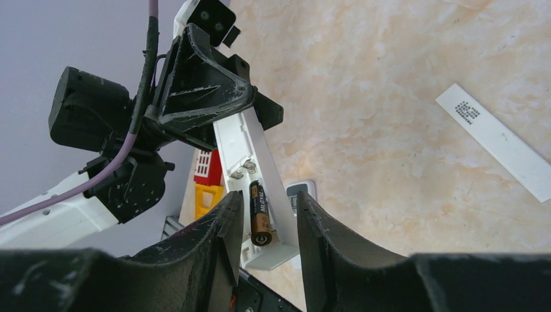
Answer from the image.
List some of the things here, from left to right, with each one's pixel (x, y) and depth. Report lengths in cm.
1. black battery: [260, 228], 13.4 cm
2. white rectangular plate: [526, 166], 27.7 cm

